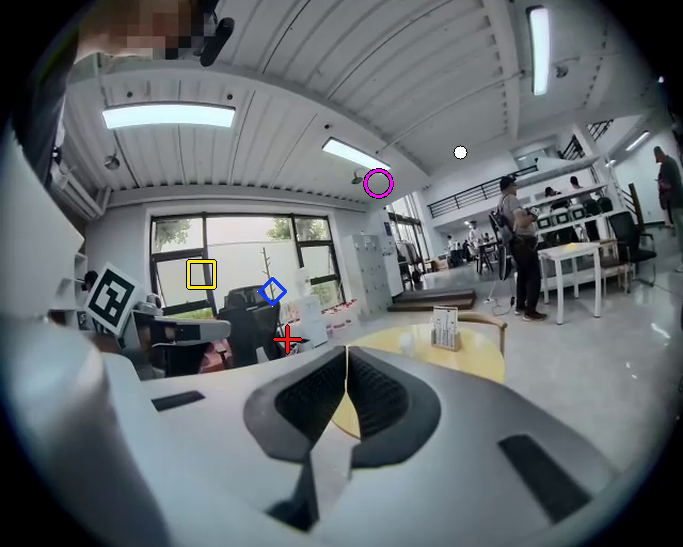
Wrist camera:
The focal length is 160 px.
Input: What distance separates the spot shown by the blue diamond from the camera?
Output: 2.29 m
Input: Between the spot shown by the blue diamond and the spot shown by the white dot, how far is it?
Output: 4.34 m
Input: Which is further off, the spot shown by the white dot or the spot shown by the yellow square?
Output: the spot shown by the white dot
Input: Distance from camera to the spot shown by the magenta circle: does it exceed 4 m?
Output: no
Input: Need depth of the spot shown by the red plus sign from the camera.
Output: 2.45 m
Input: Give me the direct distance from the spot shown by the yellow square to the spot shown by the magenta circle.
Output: 3.94 m
